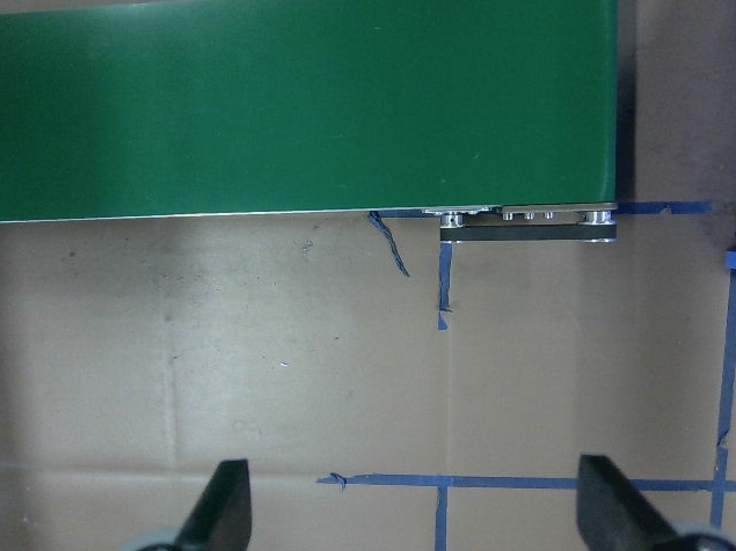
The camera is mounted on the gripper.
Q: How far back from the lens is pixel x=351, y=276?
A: 18.1 inches
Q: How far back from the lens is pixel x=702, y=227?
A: 17.1 inches
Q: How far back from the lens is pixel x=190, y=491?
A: 19.7 inches
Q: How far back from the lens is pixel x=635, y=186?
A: 17.1 inches
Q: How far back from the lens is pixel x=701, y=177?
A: 16.9 inches
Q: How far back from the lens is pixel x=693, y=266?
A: 17.3 inches
